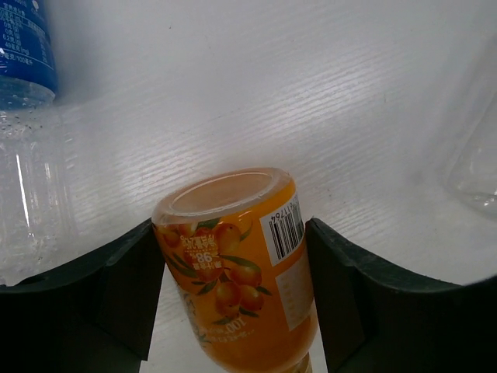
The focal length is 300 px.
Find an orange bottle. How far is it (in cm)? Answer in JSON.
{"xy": [228, 229], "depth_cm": 10.3}
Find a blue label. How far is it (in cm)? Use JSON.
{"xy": [26, 57], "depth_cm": 13.1}
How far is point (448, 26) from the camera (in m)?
0.177
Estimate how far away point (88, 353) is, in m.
0.076
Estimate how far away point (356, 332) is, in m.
0.082
